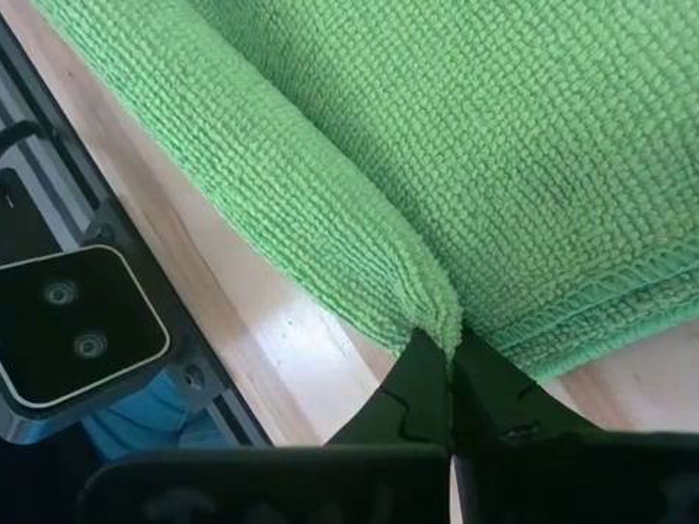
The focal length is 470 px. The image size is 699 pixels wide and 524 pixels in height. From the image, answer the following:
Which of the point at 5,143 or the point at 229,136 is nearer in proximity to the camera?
the point at 229,136

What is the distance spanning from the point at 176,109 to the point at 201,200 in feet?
0.116

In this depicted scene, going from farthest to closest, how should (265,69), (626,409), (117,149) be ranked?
(117,149)
(265,69)
(626,409)

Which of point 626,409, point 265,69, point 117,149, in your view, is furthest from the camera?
point 117,149

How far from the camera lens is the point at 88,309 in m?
0.147

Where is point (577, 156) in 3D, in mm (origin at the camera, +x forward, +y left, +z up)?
(87, -44, 20)

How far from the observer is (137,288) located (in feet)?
0.519

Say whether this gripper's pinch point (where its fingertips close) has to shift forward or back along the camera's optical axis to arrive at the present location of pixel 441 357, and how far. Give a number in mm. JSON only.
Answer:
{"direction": "back", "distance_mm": 21}

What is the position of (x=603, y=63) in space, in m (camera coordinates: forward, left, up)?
(0.081, -0.046, 0.036)

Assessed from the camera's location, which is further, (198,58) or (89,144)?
(89,144)

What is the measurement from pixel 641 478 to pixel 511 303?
0.069 meters

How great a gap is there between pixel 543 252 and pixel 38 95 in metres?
0.186

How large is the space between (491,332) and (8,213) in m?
0.158

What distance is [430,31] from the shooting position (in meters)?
0.099

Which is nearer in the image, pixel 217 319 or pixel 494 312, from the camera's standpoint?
pixel 494 312

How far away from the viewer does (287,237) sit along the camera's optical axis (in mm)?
114

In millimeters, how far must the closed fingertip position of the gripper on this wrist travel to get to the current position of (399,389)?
37

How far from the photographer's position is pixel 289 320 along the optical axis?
0.141 metres

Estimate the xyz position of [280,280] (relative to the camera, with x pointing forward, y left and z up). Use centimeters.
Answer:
(13.9, 2.0, -0.5)

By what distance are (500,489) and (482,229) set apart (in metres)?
0.055

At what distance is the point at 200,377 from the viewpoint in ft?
0.556

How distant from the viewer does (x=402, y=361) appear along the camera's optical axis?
8.4 cm

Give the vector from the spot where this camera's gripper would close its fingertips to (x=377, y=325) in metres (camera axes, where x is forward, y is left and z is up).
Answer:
(0.004, 0.013, 0.004)

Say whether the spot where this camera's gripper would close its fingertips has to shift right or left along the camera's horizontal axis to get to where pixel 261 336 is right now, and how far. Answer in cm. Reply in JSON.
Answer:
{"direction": "left", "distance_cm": 4.7}

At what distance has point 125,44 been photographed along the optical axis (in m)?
0.120

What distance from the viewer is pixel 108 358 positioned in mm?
143

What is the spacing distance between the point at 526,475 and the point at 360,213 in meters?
0.067
